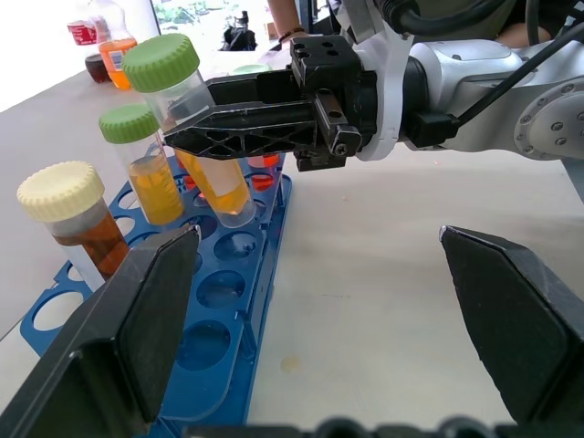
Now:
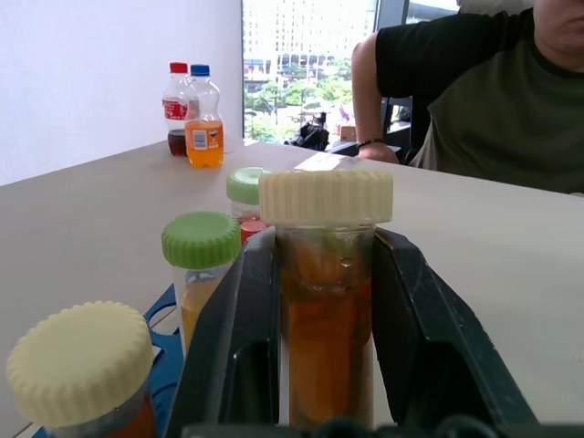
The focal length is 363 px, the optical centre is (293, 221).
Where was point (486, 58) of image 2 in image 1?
out of view
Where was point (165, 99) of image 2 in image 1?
[70, 25]
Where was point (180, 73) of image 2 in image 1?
out of view
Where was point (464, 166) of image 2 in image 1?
hidden
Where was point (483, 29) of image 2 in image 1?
out of view
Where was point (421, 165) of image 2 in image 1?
hidden
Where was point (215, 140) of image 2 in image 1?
hidden
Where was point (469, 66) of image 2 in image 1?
out of view
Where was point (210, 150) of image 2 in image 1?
hidden
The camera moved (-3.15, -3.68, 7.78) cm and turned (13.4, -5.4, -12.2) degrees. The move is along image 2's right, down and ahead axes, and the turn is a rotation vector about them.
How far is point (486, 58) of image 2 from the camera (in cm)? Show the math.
Match in image 1: out of view, so can't triangulate
Estimated depth ≈ 80.1 cm
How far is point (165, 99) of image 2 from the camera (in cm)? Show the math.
Match in image 1: (70, 25)
Lens distortion: small
With the camera's turn undone = (70, 25) rotated by (-13.4, 5.4, 12.2) degrees = (164, 97)
Disparity in y = 97 − 99 = -2 px, too small to triangulate
Estimated depth ≈ 62.5 cm
